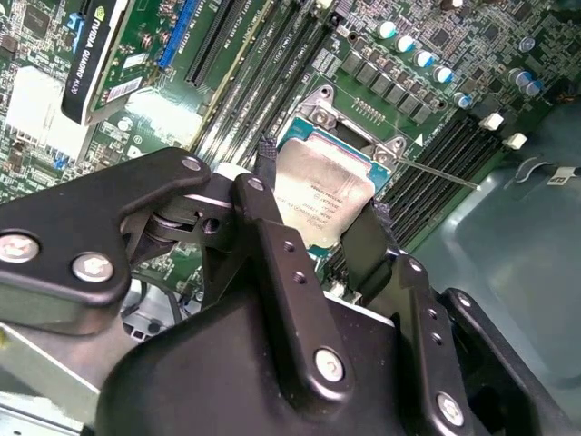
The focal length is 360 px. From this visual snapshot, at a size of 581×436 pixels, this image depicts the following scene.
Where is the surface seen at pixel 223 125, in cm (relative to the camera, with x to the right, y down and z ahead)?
(-3.9, -5.4, 21.7)

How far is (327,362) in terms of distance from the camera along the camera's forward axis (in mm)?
61

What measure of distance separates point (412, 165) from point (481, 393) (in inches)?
6.20

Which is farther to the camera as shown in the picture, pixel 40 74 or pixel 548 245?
pixel 40 74

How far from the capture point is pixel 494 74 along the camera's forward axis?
0.203 meters

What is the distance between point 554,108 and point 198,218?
0.730 feet

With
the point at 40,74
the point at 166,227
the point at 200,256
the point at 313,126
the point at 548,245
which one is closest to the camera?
the point at 166,227

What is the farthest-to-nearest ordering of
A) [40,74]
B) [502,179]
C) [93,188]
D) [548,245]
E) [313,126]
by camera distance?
[502,179] > [40,74] > [548,245] > [313,126] > [93,188]

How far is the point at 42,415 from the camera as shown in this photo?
23.7 centimetres

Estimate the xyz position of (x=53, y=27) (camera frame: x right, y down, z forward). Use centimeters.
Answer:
(-12.9, -10.3, 19.5)

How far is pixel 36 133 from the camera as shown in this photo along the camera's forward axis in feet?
0.708

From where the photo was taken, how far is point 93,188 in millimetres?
76

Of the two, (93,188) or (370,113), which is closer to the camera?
(93,188)

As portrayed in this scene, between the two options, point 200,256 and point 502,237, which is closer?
point 502,237

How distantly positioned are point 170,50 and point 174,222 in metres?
0.130

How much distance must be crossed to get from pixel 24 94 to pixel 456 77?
246 millimetres

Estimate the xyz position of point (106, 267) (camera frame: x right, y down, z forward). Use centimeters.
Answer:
(-3.1, 0.9, 6.2)

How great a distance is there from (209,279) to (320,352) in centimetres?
5.1

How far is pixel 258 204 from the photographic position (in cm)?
10.1

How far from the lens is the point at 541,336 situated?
15.9cm

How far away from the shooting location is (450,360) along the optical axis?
0.081m

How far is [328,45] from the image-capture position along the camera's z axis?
19.7 cm

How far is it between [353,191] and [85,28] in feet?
0.393
